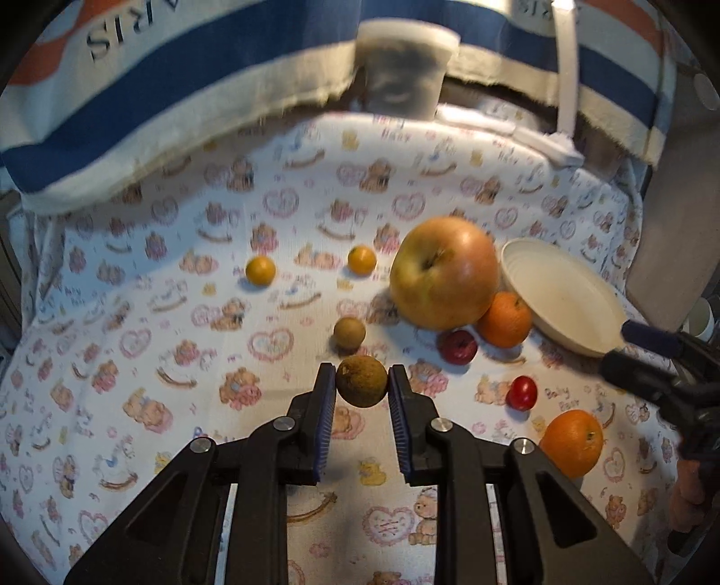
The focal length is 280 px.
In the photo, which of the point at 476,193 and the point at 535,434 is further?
the point at 476,193

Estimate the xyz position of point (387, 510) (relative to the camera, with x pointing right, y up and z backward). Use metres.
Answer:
(0.016, -0.118, -0.122)

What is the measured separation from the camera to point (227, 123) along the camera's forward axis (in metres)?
0.164

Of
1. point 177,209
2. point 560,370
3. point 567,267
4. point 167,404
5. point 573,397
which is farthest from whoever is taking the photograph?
point 567,267

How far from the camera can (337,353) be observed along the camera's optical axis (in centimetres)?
20.2

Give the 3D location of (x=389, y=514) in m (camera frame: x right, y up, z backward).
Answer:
(0.017, -0.120, -0.120)

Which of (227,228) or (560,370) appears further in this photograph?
(227,228)

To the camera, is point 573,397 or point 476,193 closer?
point 573,397

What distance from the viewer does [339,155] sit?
0.230 m

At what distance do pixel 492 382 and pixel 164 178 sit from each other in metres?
0.356

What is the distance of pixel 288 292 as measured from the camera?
0.246 metres

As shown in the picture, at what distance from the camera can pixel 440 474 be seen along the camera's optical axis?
6.6 cm

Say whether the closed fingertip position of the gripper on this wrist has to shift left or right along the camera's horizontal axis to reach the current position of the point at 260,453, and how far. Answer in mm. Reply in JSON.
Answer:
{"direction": "left", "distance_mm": 27}

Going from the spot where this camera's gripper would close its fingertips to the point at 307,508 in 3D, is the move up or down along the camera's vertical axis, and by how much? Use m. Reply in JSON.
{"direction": "down", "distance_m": 0.080}

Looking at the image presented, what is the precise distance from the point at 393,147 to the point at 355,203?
69 millimetres

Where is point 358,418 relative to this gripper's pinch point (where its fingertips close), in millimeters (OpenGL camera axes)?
(0, -40, -35)

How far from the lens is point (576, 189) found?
0.897ft

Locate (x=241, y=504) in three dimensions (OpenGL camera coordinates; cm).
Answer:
(-2.7, -4.7, -4.6)

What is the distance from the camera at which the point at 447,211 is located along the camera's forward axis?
0.287 metres

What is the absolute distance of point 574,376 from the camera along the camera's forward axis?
0.193 metres

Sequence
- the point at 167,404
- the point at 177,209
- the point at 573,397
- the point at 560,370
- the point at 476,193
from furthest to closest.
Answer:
1. the point at 476,193
2. the point at 177,209
3. the point at 560,370
4. the point at 573,397
5. the point at 167,404

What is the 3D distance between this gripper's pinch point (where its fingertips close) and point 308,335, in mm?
90

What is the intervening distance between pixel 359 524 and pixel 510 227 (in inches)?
13.82

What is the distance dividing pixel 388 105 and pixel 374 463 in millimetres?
298

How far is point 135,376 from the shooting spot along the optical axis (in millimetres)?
161

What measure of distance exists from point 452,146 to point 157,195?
0.308 meters

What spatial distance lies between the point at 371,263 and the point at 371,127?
0.430 ft
